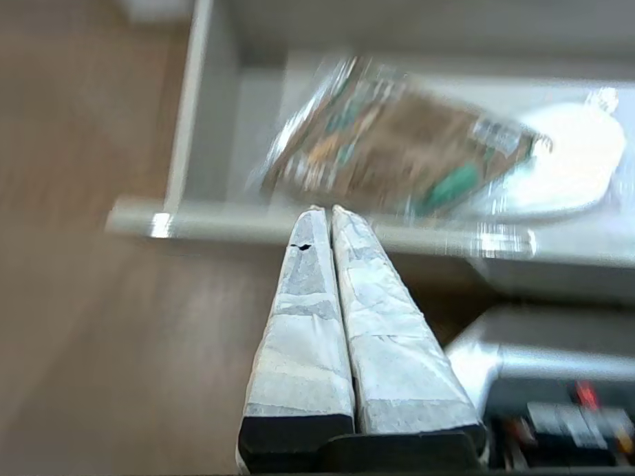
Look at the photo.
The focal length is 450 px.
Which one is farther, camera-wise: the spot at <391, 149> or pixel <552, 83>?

pixel <552, 83>

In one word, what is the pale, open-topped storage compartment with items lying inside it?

drawer

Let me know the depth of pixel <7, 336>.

101.2 centimeters

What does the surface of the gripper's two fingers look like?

wrinkled, whitish tape-like wrapping

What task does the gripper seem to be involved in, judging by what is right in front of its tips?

opening or closing a drawer

